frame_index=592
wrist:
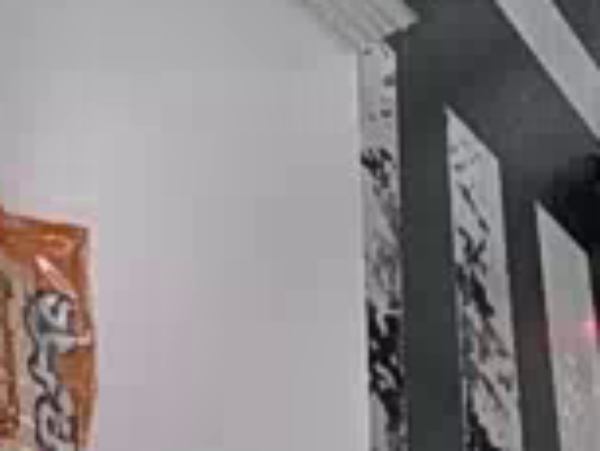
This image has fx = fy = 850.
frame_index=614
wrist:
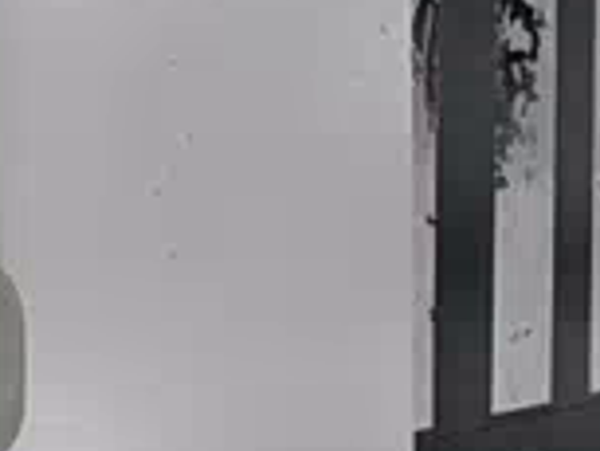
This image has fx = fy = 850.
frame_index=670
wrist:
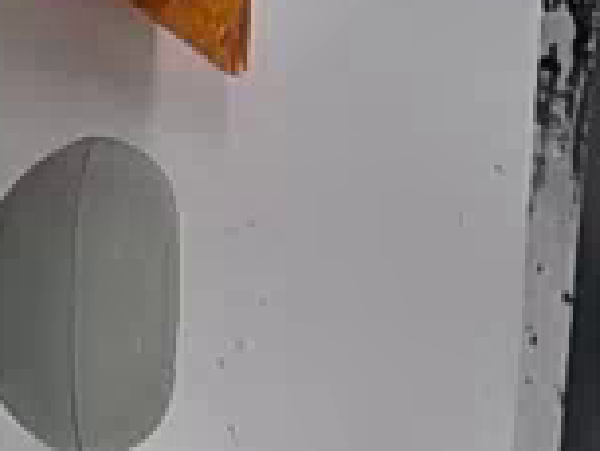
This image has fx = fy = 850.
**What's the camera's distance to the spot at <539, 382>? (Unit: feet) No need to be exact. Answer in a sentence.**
Along the camera's viewing axis, the spot at <539, 382> is 6 ft out.

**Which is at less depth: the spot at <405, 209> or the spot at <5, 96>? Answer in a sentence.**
Out of the spot at <405, 209> and the spot at <5, 96>, closest to the camera is the spot at <5, 96>.

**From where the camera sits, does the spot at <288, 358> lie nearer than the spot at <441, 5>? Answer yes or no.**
yes

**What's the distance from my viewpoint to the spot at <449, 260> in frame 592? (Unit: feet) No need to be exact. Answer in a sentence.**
The camera sees the spot at <449, 260> in frame 592 at a depth of 9 ft.

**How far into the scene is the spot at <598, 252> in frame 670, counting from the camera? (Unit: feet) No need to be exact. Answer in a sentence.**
Seen from the camera, the spot at <598, 252> in frame 670 lies at a depth of 7 ft.

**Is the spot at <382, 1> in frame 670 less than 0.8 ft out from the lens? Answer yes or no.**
no

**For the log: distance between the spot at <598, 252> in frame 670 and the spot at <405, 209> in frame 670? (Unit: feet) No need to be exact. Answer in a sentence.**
The Euclidean distance from the spot at <598, 252> in frame 670 to the spot at <405, 209> in frame 670 measures 6 ft.

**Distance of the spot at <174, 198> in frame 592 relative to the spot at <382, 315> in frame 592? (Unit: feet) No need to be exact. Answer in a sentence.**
distance from the spot at <382, 315> in frame 592 to the spot at <174, 198> in frame 592 is roughly 6 ft

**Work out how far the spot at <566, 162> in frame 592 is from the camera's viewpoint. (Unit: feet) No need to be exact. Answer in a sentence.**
The range from the camera to the spot at <566, 162> in frame 592 is 13 ft.

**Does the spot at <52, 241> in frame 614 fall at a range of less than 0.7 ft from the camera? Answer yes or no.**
no

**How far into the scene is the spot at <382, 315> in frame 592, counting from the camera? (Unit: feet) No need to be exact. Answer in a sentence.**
Seen from the camera, the spot at <382, 315> in frame 592 lies at a depth of 7 ft.

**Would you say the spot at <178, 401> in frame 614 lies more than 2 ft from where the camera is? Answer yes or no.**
no

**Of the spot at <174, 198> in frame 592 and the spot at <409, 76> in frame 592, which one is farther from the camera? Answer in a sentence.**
Checking the spot at <409, 76> in frame 592 against the spot at <174, 198> in frame 592, the farther from the camera turns out to be the spot at <409, 76> in frame 592.

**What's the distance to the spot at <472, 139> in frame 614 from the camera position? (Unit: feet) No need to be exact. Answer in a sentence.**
The spot at <472, 139> in frame 614 lies at roughly 8 ft from the camera.

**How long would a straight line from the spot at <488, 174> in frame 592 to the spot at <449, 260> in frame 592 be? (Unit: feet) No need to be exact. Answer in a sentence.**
A string stretched from the spot at <488, 174> in frame 592 to the spot at <449, 260> in frame 592 would measure 2 ft.

